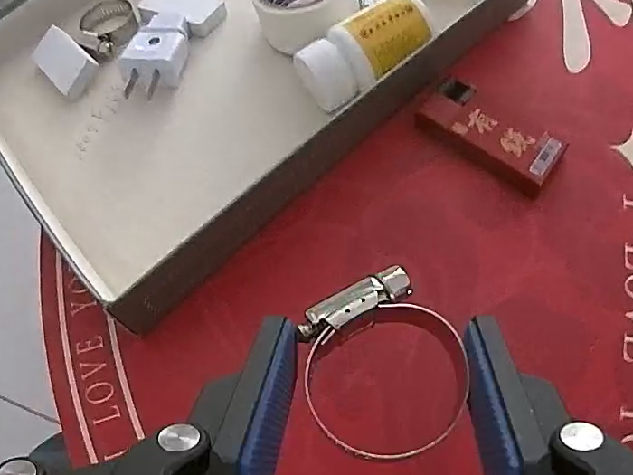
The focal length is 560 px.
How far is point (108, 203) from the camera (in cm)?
22.9
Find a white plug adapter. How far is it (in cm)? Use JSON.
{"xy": [153, 56], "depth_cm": 25.0}
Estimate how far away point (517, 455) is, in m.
0.073
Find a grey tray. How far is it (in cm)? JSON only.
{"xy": [138, 291], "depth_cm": 17.8}
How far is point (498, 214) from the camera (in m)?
0.239
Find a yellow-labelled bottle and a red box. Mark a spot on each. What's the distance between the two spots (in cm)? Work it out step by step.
Yellow-labelled bottle: at (365, 46), depth ≈ 23.6 cm
Red box: at (490, 137), depth ≈ 24.8 cm
Difference across the image ≈ 6.8 cm
Depth difference = 24.8 - 23.6 = 1.2 cm
Total distance = sqrt(difference across the image^2 + depth difference^2) = sqrt(6.8^2 + 1.2^2) = 6.9 cm
